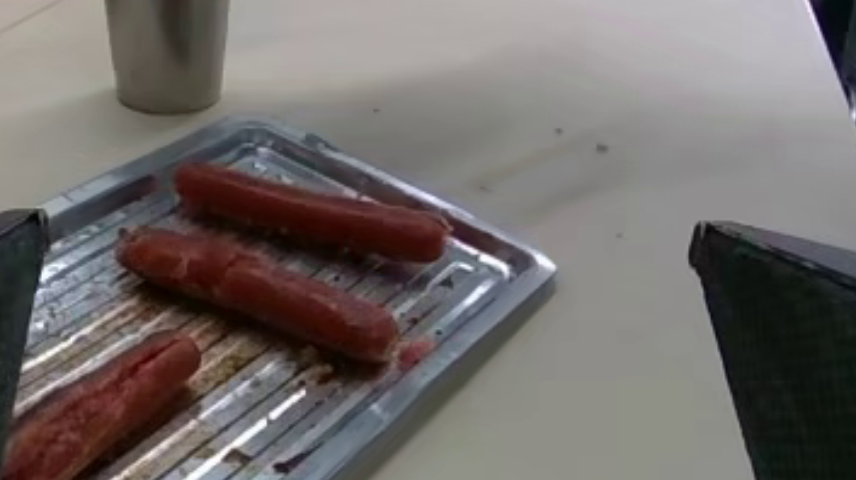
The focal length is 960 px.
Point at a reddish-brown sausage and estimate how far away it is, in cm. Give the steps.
Location: (66, 435)
Edges: (54, 395), (101, 457)
Apparent size = √((101 - 54)² + (457 - 395)²) = 78 px
Actual size ≈ 2.0 cm
Distance from the camera = focal length · actual size / apparent size = 960 · 2.0 / 78 = 24.6 cm
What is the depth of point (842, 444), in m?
0.076
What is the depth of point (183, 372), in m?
0.263
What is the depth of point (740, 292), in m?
0.094
